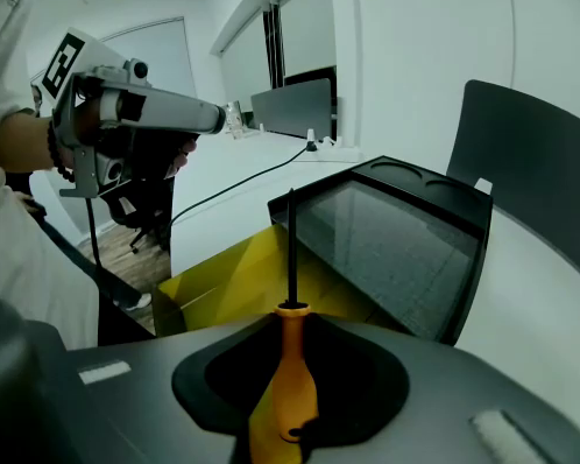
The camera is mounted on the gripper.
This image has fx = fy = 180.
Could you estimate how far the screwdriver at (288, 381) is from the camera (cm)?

10.3cm

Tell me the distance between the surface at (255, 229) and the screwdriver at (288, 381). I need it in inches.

8.8in

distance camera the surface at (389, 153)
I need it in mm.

526mm

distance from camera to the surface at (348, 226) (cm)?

17.7cm

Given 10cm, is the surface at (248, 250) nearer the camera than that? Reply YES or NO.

NO

